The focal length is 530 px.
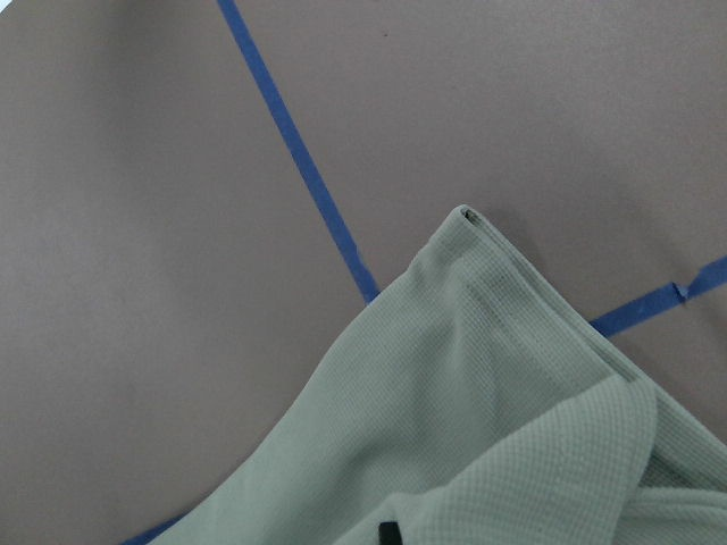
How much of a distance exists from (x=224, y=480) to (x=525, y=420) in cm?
17.6

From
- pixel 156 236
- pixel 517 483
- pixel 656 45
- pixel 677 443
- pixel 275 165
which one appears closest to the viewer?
pixel 517 483

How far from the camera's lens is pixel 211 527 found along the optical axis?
0.307 meters

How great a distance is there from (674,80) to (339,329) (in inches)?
7.84

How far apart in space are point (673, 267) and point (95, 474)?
1.182ft

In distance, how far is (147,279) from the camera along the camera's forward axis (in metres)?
0.338

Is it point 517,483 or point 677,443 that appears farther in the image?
point 677,443

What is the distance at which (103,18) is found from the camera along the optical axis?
36.6cm

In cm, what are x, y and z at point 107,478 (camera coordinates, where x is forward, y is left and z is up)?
(34.3, 16.8, -13.6)

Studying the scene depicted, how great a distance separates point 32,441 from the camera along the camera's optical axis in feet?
1.214

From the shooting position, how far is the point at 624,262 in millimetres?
236

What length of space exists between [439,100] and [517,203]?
6.9cm

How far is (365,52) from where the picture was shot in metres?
0.290

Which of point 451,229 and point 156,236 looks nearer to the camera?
point 451,229

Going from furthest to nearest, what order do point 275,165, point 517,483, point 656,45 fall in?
point 275,165 → point 656,45 → point 517,483

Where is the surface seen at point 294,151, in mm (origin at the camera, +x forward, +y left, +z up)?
(303, 41, 69)

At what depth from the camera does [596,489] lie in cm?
18.6

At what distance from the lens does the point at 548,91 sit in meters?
0.253

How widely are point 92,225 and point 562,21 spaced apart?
0.314m

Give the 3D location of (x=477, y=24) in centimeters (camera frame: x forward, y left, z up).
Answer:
(26.7, -5.7, 12.6)

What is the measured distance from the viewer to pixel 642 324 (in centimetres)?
23.2

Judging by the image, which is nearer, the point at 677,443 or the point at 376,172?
the point at 677,443

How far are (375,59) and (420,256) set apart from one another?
0.368 feet
